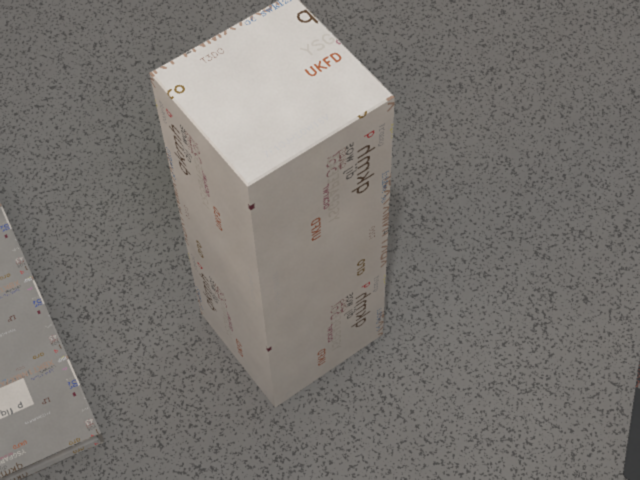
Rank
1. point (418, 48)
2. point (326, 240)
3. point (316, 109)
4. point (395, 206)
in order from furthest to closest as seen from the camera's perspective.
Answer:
1. point (418, 48)
2. point (395, 206)
3. point (326, 240)
4. point (316, 109)

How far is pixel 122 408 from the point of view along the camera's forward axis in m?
0.614

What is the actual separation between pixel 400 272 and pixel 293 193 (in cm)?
19.2

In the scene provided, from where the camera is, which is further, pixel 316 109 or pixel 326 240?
pixel 326 240

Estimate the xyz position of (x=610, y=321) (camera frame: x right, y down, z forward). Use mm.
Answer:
(149, 42, 634)

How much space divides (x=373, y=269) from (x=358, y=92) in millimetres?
122

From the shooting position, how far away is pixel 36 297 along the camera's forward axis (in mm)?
635

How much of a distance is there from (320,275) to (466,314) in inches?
5.04

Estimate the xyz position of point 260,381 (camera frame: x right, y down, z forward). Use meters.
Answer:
(-0.029, 0.069, 0.608)

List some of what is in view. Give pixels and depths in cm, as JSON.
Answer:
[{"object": "box", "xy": [281, 191], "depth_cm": 46.4}]

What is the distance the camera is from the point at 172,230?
66.9 cm

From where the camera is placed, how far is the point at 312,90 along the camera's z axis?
468mm

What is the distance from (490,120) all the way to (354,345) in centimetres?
16.7

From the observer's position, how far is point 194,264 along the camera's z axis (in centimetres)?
59.1

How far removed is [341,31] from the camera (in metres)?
0.740

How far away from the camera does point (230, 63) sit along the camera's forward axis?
0.476 m

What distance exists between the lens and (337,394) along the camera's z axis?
2.021 feet

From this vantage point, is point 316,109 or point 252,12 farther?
point 252,12
